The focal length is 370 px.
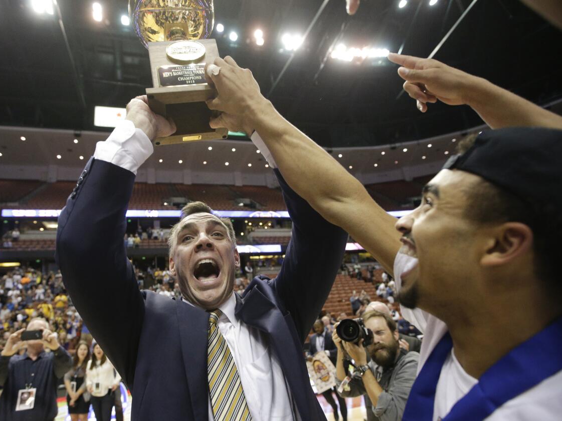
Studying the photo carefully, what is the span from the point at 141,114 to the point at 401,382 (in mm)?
1988

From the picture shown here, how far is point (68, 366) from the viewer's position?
3.80 meters

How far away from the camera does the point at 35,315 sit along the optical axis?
28.4 feet

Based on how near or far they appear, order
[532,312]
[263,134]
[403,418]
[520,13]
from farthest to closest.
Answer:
[520,13] → [263,134] → [403,418] → [532,312]

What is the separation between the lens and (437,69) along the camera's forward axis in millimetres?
989

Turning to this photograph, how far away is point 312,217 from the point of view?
1.23 metres

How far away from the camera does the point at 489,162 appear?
629 mm

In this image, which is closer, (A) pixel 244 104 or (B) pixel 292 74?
(A) pixel 244 104

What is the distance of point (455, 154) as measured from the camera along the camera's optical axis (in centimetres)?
74

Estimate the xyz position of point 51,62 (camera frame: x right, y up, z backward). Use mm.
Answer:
(-9474, 6119, -15366)

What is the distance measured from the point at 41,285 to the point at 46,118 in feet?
26.8

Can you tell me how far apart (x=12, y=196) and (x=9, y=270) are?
13.5ft

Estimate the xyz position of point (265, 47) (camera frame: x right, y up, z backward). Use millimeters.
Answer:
(-573, 6296, -14126)

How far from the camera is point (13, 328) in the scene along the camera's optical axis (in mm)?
8350

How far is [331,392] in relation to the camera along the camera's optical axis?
511 cm

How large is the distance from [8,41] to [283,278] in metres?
17.7

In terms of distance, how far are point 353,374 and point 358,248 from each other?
66.4 ft

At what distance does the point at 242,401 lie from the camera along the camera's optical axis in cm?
108

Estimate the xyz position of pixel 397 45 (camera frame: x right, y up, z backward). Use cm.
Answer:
(383, 542, -1192)

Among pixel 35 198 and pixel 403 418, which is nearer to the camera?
pixel 403 418

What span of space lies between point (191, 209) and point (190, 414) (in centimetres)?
76

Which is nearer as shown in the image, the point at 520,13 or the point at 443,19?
the point at 443,19

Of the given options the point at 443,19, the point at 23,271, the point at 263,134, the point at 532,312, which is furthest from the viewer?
the point at 23,271
